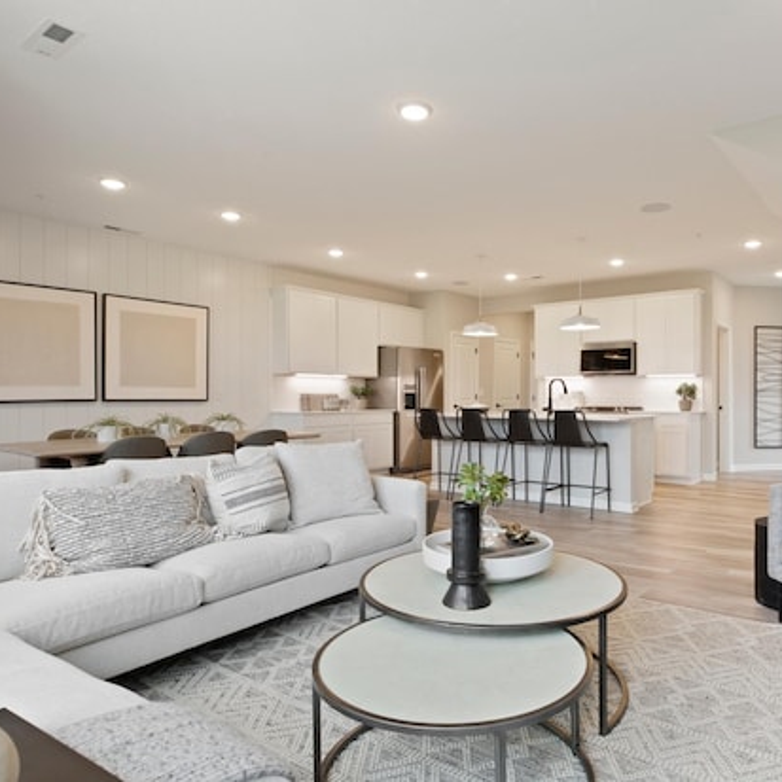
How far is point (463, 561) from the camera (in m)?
2.014
